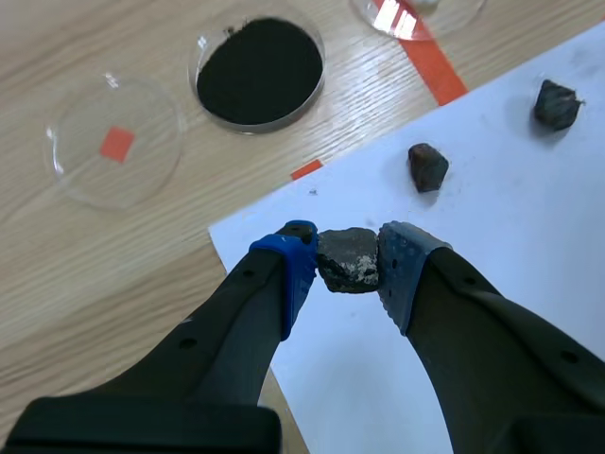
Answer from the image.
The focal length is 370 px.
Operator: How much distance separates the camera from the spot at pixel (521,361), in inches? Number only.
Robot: 2.8
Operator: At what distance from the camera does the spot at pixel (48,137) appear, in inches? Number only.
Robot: 9.9
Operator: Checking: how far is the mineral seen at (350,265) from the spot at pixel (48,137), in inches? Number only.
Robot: 9.4
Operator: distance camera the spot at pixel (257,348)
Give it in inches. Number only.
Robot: 3.8
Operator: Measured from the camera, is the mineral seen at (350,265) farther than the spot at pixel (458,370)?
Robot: yes
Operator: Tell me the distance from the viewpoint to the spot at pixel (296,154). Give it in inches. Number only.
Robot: 9.2
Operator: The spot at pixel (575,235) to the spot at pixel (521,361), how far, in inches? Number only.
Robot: 7.2
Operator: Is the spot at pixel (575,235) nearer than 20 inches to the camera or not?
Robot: yes
